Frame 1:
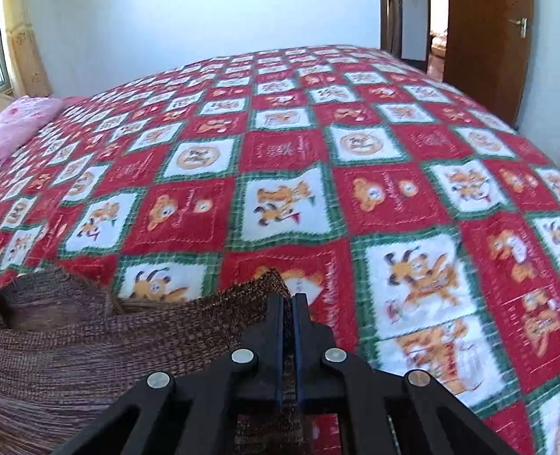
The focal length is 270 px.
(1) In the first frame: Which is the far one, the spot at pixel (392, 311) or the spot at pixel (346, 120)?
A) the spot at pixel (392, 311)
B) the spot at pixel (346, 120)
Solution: B
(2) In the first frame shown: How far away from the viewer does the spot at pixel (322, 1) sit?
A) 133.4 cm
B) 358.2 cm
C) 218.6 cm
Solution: A
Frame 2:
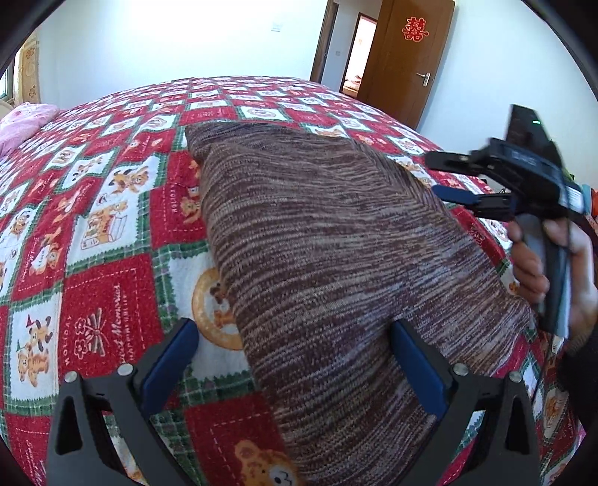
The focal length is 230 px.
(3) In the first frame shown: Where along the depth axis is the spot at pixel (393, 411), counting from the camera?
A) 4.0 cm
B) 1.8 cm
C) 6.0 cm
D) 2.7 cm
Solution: C
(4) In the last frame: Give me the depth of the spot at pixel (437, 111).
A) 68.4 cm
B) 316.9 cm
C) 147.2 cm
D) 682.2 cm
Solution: C
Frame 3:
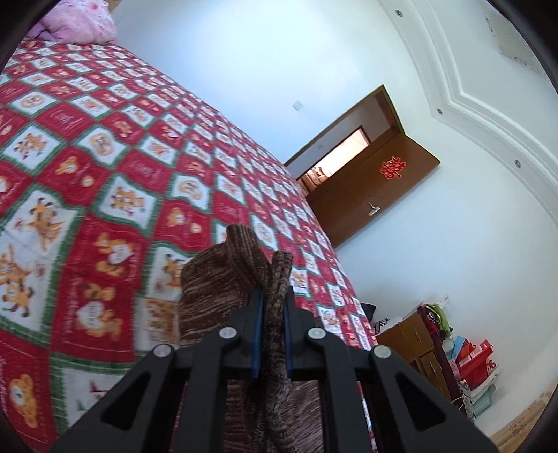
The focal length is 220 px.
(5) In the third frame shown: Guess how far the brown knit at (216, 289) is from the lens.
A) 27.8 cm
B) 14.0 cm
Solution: B
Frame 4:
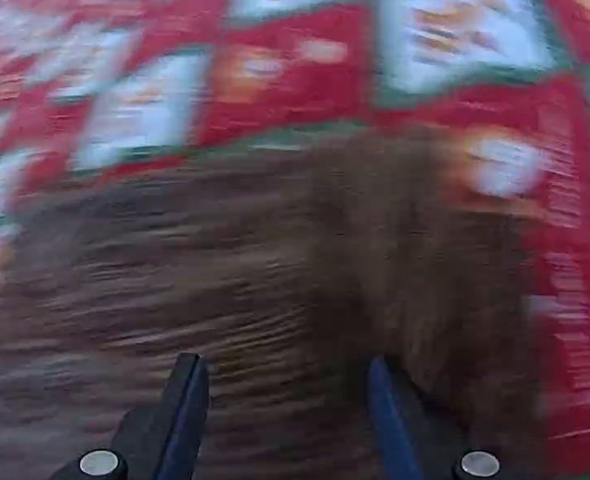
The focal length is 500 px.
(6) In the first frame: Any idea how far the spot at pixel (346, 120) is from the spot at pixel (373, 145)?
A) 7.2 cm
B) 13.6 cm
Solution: A
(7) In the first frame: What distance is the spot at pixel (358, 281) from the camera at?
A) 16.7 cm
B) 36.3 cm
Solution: A
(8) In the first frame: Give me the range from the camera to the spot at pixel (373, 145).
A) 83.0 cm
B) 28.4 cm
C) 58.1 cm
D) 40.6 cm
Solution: B
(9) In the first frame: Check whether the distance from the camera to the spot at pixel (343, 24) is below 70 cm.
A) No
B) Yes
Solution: A
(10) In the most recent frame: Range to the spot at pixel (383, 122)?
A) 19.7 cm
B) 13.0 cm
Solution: A
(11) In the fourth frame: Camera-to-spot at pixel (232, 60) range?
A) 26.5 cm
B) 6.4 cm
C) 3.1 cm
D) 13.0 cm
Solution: A
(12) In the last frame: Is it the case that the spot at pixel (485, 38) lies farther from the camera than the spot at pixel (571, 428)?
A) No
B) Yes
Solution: B
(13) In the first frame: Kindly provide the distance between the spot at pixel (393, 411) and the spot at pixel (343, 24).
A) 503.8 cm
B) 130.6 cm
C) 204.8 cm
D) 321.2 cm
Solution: C
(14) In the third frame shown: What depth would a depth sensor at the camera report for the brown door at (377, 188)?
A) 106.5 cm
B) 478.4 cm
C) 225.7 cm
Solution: C
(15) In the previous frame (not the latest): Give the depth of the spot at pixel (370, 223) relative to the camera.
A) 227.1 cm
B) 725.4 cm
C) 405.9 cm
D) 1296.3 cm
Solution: A
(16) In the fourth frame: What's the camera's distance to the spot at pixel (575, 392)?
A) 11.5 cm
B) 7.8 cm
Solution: A
